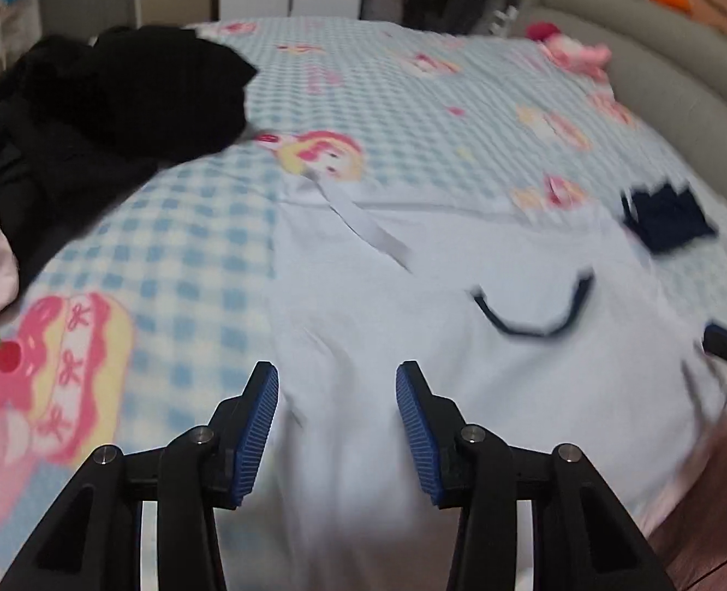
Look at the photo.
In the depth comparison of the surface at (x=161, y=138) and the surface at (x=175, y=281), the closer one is the surface at (x=175, y=281).
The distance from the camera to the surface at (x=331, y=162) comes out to 33.1 cm.
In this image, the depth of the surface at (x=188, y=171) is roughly 28.3 cm.
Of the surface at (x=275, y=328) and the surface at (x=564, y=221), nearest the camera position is the surface at (x=275, y=328).
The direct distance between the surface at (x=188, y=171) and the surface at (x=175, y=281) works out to 14.8 cm.
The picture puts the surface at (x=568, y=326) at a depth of 22.1 cm.
